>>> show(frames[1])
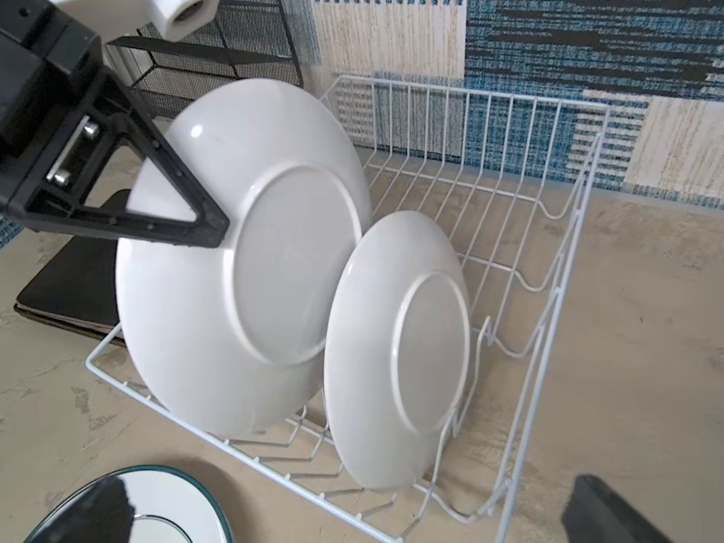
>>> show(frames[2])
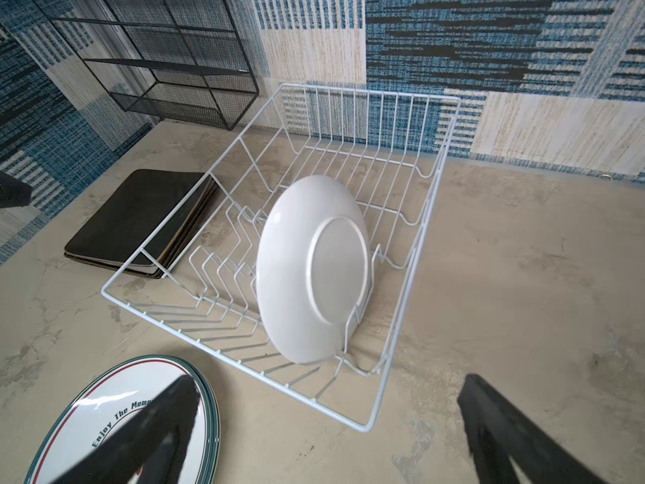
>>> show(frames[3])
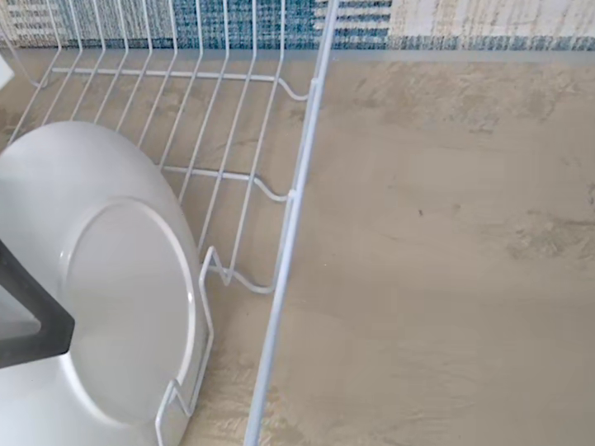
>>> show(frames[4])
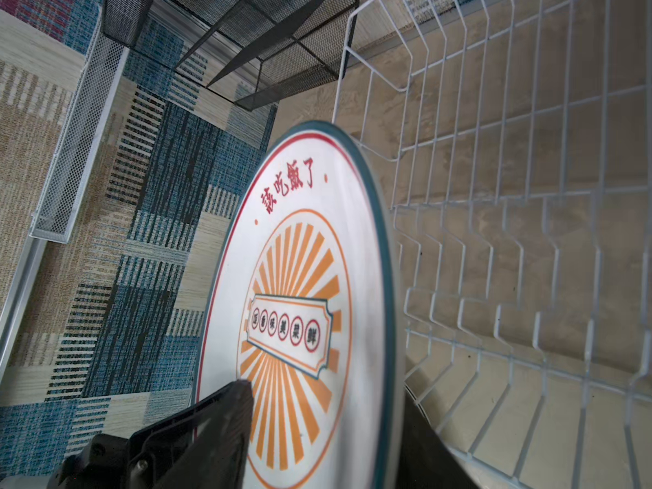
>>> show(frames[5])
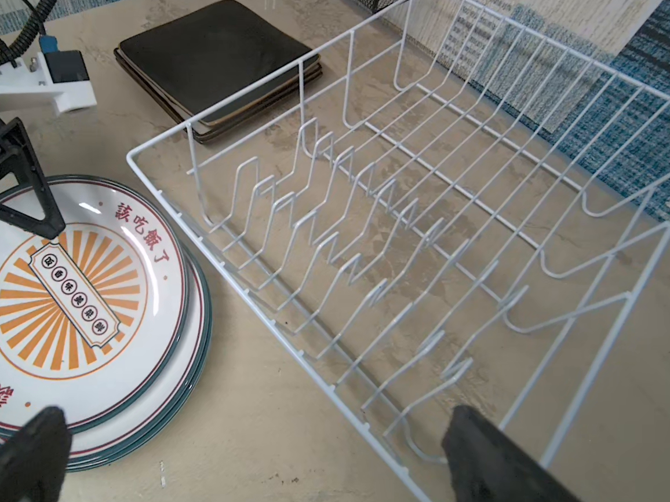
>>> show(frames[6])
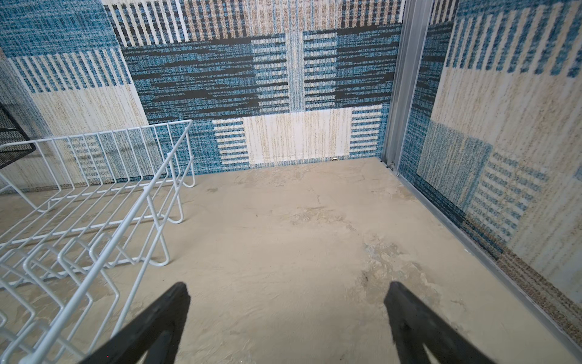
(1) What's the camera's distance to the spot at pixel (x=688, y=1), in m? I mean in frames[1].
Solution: 0.430 m.
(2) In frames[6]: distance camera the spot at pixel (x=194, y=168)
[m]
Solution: 0.517 m.
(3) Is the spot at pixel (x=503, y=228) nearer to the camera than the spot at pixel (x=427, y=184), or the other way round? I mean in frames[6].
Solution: The spot at pixel (x=503, y=228).
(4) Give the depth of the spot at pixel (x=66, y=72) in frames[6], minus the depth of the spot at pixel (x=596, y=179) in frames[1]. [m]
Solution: -0.186 m.
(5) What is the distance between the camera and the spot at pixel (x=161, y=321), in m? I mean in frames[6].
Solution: 0.075 m.
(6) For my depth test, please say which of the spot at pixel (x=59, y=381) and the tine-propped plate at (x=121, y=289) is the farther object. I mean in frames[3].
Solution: The tine-propped plate at (x=121, y=289).
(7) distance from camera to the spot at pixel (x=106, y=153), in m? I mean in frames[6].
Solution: 0.481 m.
